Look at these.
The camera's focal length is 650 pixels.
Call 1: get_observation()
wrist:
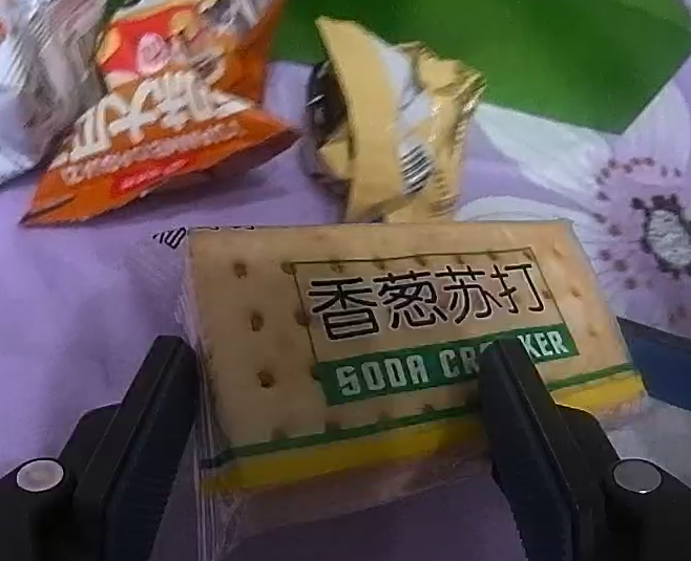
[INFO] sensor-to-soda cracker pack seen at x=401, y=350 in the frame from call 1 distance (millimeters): 125
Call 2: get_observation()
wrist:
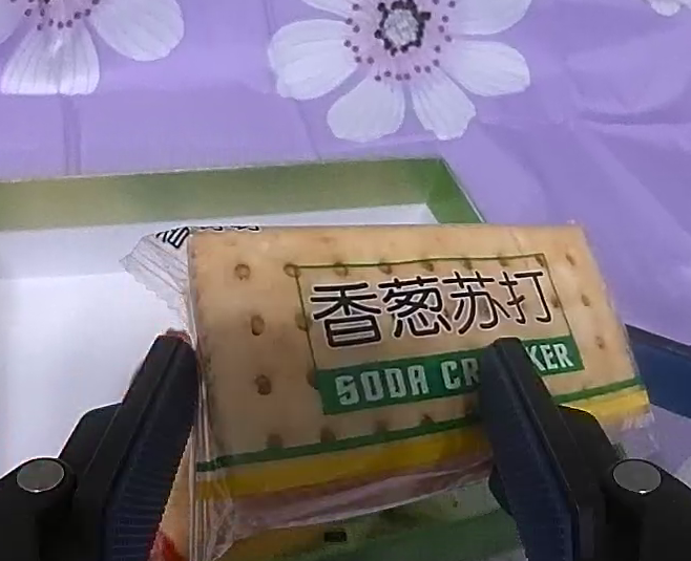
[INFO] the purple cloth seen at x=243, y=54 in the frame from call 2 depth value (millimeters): 506
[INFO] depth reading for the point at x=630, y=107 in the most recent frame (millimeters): 535
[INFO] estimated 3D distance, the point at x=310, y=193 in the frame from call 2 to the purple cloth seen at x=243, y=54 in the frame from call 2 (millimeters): 226
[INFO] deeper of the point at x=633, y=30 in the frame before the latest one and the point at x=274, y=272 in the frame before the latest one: point at x=633, y=30 in the frame before the latest one
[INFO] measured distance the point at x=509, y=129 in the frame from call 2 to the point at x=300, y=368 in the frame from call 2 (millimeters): 429
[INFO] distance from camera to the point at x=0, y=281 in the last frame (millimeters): 321
